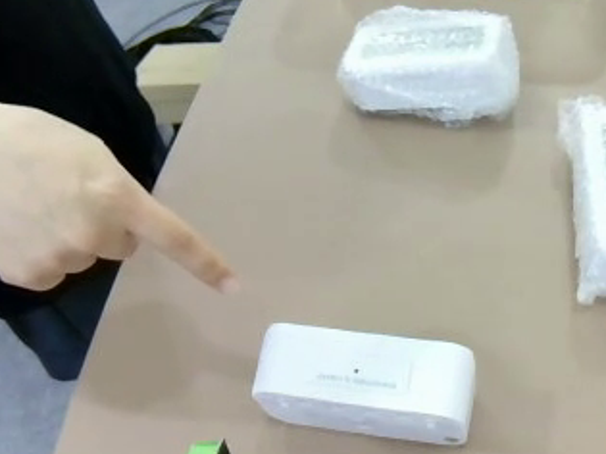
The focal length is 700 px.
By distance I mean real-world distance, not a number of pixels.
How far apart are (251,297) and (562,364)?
0.240 metres

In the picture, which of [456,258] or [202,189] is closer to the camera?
[456,258]

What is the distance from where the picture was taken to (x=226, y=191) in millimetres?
612

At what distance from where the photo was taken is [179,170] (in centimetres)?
63.7

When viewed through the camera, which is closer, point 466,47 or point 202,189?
point 466,47

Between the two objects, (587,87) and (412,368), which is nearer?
(412,368)

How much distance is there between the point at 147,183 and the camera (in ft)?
2.659

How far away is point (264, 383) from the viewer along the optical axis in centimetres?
42.1

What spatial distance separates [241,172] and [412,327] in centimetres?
21.8

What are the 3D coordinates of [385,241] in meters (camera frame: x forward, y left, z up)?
(0.546, -0.065, -0.011)

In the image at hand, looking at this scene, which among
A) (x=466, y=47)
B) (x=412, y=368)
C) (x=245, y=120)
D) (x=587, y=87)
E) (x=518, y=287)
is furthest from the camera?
(x=245, y=120)

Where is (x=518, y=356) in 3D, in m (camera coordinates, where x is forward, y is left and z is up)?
(0.468, -0.150, -0.091)

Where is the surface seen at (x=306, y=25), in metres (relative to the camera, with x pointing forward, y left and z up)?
(0.722, 0.000, 0.212)

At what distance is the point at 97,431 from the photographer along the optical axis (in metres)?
0.505

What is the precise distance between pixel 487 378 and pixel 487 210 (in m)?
0.144

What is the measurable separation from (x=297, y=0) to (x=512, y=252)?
39.6cm

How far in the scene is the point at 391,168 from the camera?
23.13 inches

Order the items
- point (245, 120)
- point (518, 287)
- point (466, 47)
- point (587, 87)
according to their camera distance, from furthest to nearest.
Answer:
point (245, 120) > point (587, 87) > point (466, 47) > point (518, 287)

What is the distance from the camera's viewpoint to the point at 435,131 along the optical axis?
0.600 m

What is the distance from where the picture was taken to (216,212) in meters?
0.599

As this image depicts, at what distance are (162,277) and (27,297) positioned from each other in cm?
24.6

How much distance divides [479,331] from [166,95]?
1.443 metres

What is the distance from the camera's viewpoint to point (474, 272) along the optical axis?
0.514m
